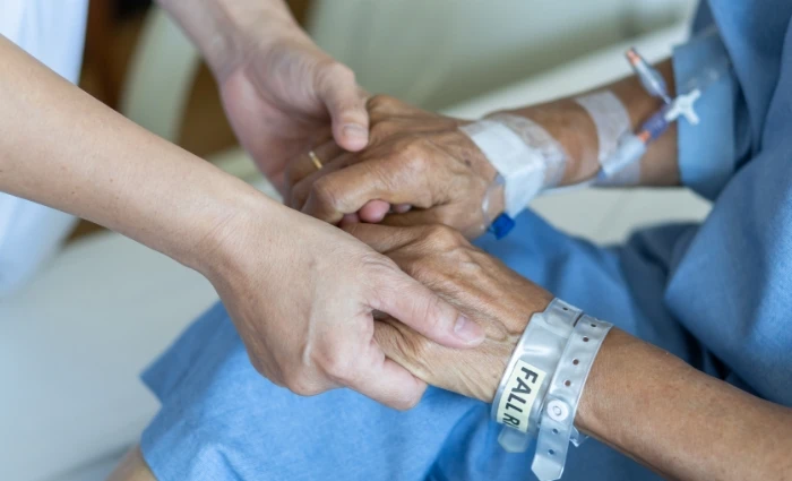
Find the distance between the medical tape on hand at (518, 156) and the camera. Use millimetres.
682 mm

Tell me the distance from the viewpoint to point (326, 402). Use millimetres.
625 mm

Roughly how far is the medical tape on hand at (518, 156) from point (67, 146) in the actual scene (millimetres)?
257 mm

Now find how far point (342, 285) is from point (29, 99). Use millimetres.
158 mm

